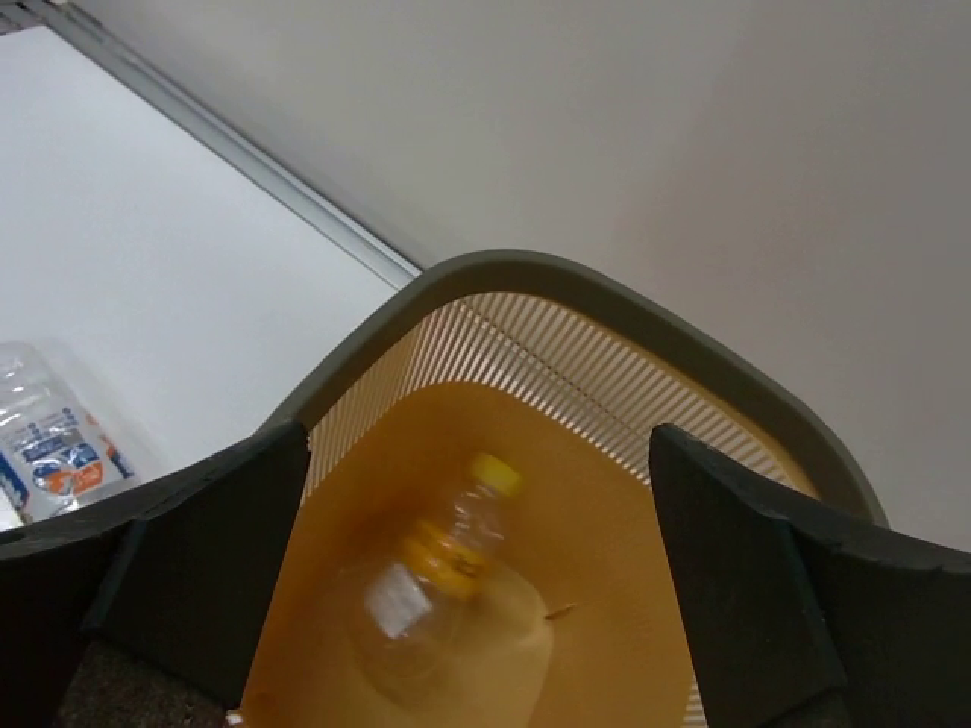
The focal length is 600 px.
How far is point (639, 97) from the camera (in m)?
0.431
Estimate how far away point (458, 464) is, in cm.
40.2
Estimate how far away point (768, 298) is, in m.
0.472
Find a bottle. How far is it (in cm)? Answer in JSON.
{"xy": [410, 605], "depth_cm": 40.8}
